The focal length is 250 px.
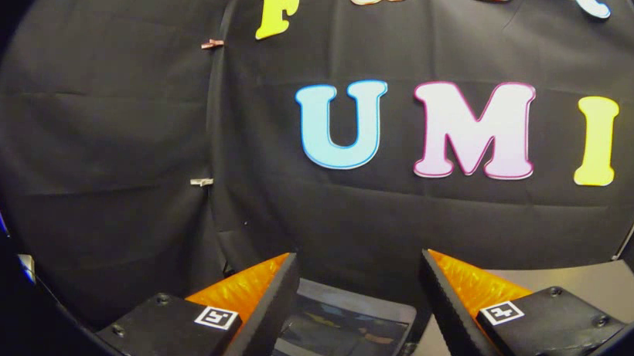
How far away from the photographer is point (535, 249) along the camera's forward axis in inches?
20.22

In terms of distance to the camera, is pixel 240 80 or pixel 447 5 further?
pixel 240 80

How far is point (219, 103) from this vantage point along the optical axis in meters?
1.075

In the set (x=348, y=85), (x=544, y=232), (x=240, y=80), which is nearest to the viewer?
(x=544, y=232)

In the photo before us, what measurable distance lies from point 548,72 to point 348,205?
0.789m

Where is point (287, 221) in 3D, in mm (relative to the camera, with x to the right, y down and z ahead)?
(-120, 195, 980)

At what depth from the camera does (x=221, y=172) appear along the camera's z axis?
3.653 feet

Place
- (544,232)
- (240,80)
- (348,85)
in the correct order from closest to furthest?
(544,232)
(348,85)
(240,80)

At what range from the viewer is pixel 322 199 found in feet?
2.882

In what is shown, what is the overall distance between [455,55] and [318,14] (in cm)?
54.4

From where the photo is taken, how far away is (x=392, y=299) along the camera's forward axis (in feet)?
2.647

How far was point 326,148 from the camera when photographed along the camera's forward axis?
83.5cm

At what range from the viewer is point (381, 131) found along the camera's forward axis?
0.725 metres

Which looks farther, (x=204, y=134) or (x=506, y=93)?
(x=204, y=134)

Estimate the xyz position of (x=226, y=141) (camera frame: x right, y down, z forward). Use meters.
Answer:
(-0.408, -0.174, 1.077)

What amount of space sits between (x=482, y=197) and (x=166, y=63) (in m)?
1.323

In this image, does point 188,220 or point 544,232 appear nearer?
point 544,232

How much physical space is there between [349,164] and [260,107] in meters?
0.453

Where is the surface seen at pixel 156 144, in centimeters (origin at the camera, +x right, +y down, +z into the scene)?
(-67.3, -13.4, 88.9)

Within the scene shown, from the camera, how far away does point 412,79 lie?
0.643 m

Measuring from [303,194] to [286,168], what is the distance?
0.127 meters

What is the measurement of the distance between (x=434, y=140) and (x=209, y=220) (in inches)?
41.50

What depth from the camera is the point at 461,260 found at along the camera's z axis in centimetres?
65.3
